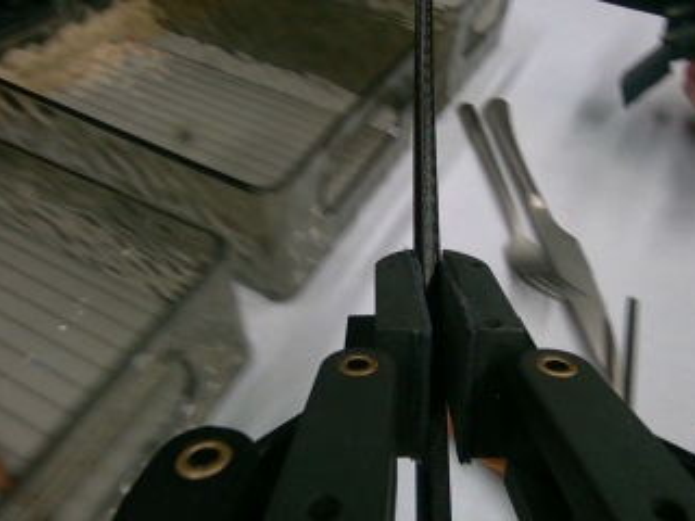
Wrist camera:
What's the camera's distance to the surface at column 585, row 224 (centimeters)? 27.4
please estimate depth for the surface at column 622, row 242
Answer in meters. 0.267
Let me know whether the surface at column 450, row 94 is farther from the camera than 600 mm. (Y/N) N
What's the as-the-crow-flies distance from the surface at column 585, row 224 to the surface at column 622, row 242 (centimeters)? 2.3
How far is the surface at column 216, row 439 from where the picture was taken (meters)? 0.060
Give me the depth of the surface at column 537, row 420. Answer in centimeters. 6.2
